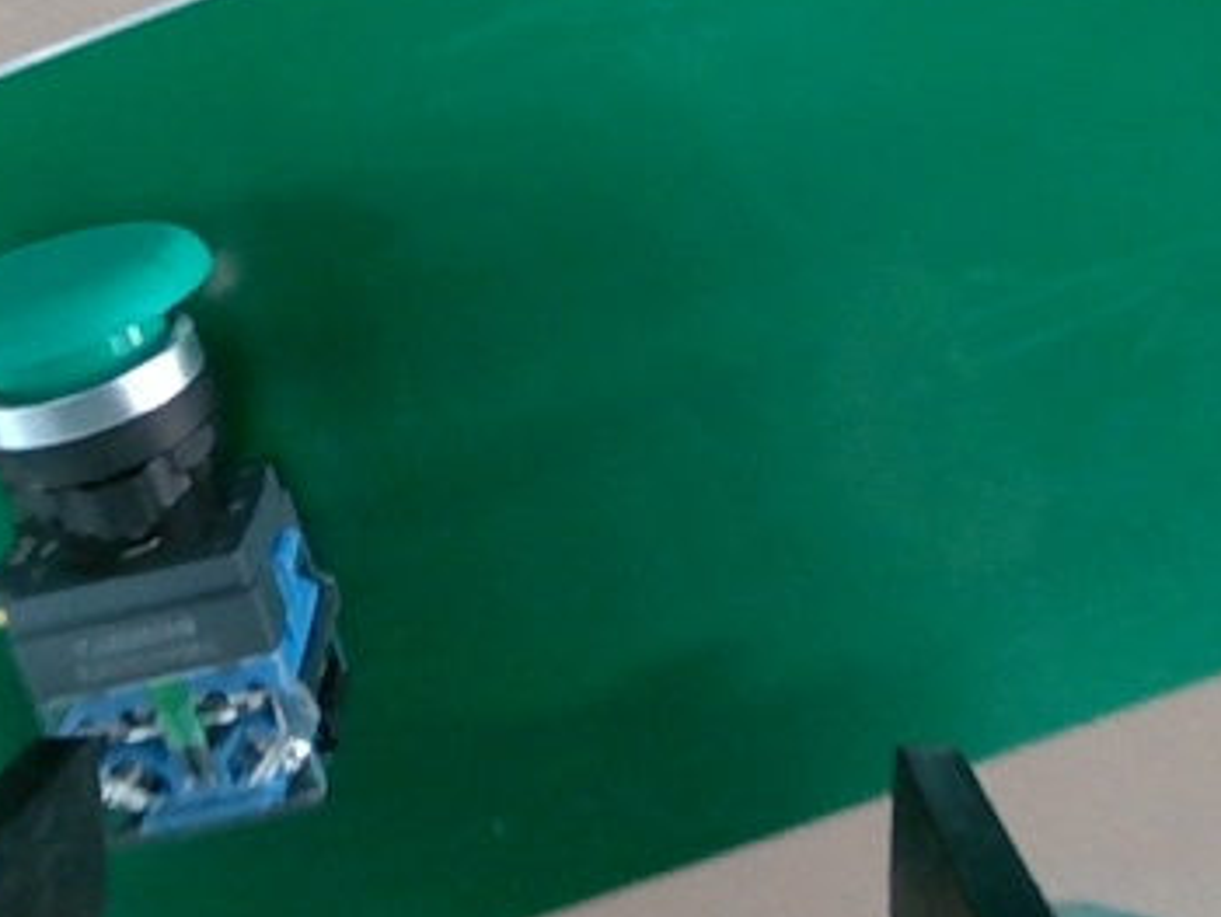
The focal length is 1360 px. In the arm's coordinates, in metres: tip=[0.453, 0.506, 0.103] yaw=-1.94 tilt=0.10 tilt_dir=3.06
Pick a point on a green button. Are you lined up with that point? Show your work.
Green button: pixel (120, 496)
Spot straight below the gripper: (515, 629)
Error right in the picture ≈ -0.049 m
Error up in the picture ≈ 0.032 m
Picture right, in the arm's axes = (cos(yaw), sin(yaw)) = (cos(-1.94), sin(-1.94)) = (-0.361, -0.933)
Picture up, in the arm's axes = (-sin(yaw), cos(yaw)) = (0.933, -0.361)
Move = error right × picture right + error up × picture up = -0.049 × (-0.361, -0.933) + 0.032 × (0.933, -0.361) = (0.048, 0.034) m
New position = tip + move = (0.453, 0.506) + (0.048, 0.034) = (0.501, 0.540) m
Length of the move = √(0.048² + 0.034²) = 0.059 m
Lined up (within 0.02 m)? 0.059 ≥ 0.02, so no
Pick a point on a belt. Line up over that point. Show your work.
Belt: pixel (1044, 217)
Spot straight below the gripper: (515, 629)
Error right in the picture ≈ 0.077 m
Error up in the picture ≈ 0.062 m
Picture right, in the arm's axes = (cos(yaw), sin(yaw)) = (cos(-1.94), sin(-1.94)) = (-0.361, -0.933)
Picture up, in the arm's axes = (-sin(yaw), cos(yaw)) = (0.933, -0.361)
Move = error right × picture right + error up × picture up = 0.077 × (-0.361, -0.933) + 0.062 × (0.933, -0.361) = (0.030, -0.094) m
New position = tip + move = (0.453, 0.506) + (0.030, -0.094) = (0.483, 0.412) m
Length of the move = √(0.030² + (-0.094)²) = 0.099 m
Lined up to begin with (within 0.02 m)? 0.099 ≥ 0.02, so no
